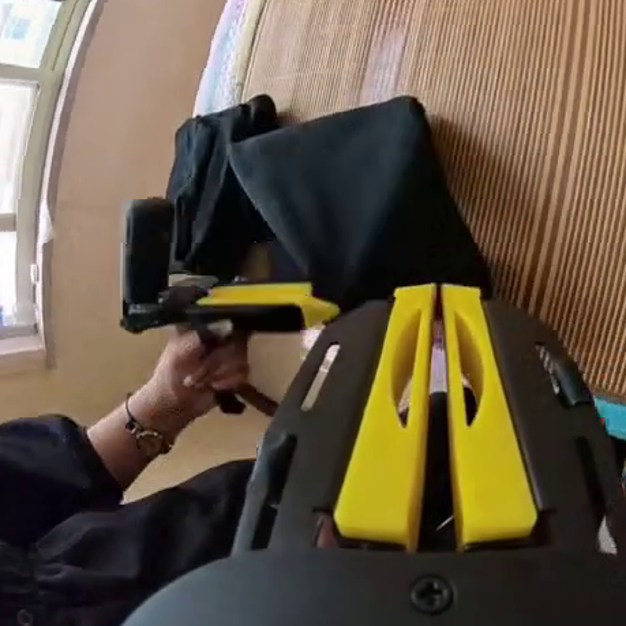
Q1. Which is closer: pixel column 611, row 411, pixel column 332, row 573? Tell me briefly.
A1. Pretty sure it's pixel column 332, row 573.

Q2. Estimate the camera's range to pixel column 583, row 566. Tell me briefly.
A2. Pixel column 583, row 566 sits about 3.9 cm away.

Q3. Please tell me the depth of pixel column 325, row 606 as seen from the camera. Tell me briefly.
A3. 4.6 cm.

